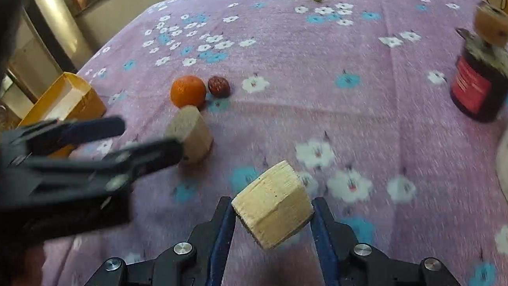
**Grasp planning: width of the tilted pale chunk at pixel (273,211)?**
1.2 inches

